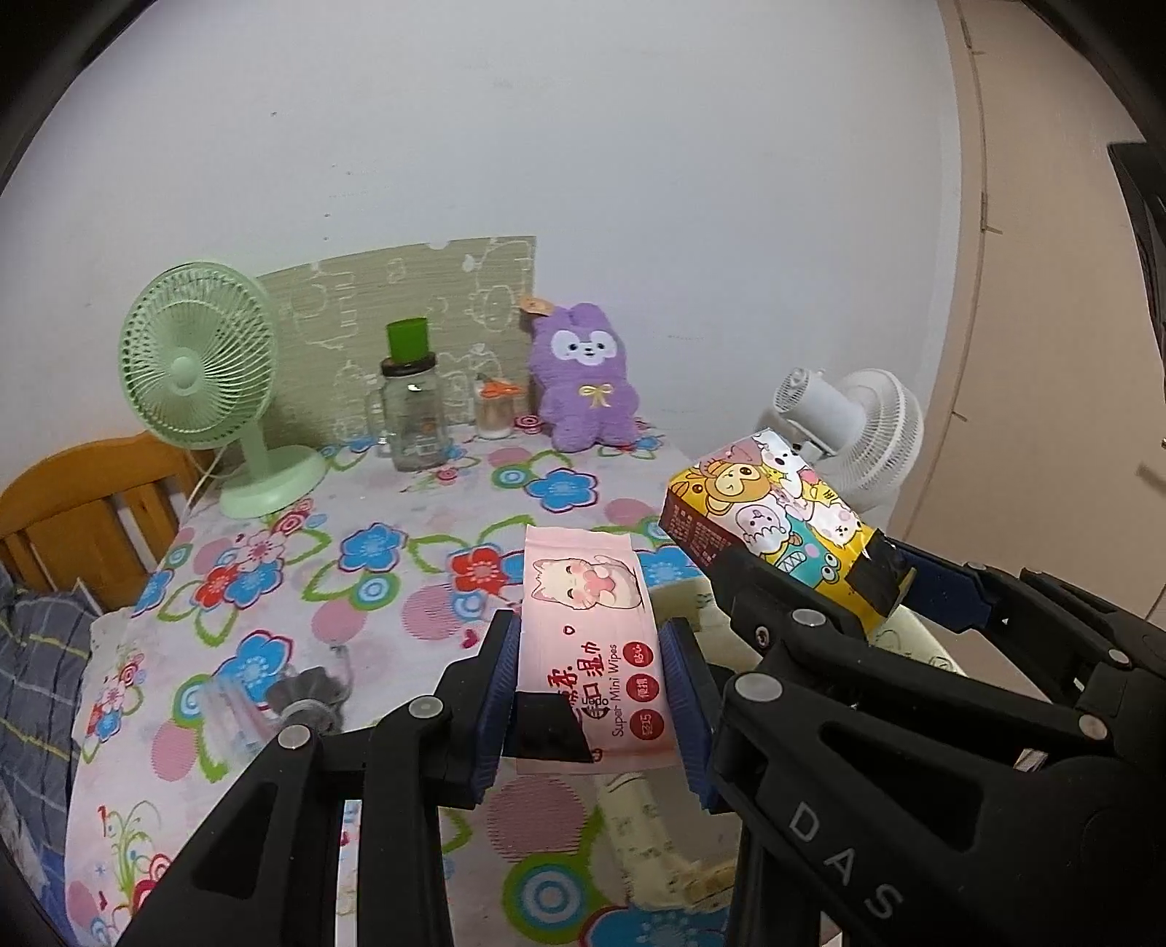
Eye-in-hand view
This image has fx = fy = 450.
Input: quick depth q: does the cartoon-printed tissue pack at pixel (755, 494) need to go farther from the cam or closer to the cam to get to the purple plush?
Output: farther
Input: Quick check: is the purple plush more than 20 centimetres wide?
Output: no
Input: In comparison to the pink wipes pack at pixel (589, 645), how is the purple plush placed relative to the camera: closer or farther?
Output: farther
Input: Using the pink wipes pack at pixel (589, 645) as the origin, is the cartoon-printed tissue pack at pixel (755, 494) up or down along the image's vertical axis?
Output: up
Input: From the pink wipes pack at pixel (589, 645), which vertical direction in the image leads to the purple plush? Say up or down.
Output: up
